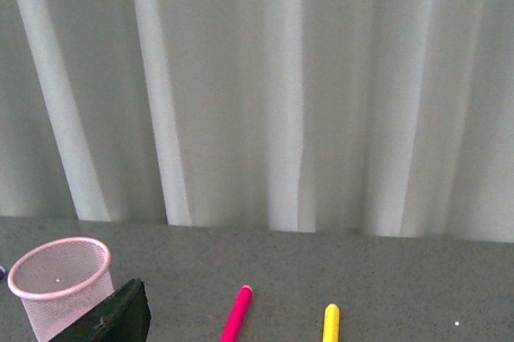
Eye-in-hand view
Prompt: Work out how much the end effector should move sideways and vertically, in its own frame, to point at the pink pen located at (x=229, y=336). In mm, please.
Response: Left 69 millimeters and down 286 millimeters

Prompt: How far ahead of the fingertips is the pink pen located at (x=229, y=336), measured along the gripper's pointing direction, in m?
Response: ~0.248 meters

